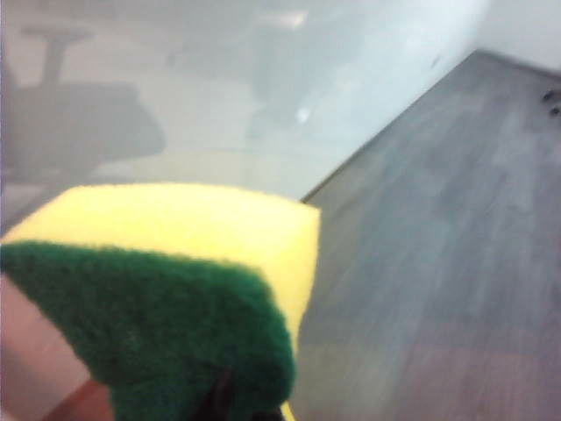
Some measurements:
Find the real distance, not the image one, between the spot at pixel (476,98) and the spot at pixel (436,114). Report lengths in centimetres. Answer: 90.7
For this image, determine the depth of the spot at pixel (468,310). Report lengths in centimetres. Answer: 157.7
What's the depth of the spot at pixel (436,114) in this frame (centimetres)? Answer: 334.6
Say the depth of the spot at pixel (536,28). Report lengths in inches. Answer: 180.1
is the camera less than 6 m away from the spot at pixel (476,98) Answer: yes
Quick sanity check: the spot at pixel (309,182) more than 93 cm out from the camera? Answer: yes
